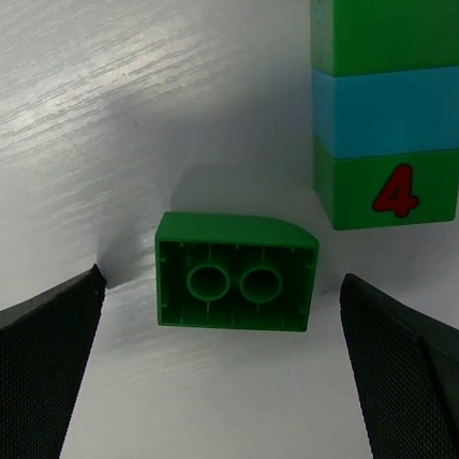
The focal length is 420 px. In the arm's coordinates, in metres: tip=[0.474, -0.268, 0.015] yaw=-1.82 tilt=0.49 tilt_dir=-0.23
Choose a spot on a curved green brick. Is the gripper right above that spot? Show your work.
Curved green brick: pixel (235, 270)
Where the gripper would land: (218, 279)
Gap right in the picture ≈ 0.006 m
Gap up in the picture ≈ 0.013 m
Picture right, in the arm's axes = (cos(yaw), sin(yaw)) = (cos(-1.82), sin(-1.82)) = (-0.247, -0.969)
Picture up, in the arm's axes = (-sin(yaw), cos(yaw)) = (0.969, -0.247)
Move = gap right × picture right + gap up × picture up = 0.006 × (-0.247, -0.969) + 0.013 × (0.969, -0.247) = (0.011, -0.009) m
Target = tip + move = (0.474, -0.268) + (0.011, -0.009) = (0.485, -0.277) m
Distance to move = √(0.011² + (-0.009)²) = 0.014 m
Lined up (within 0.02 m)? 0.014 < 0.02, so yes
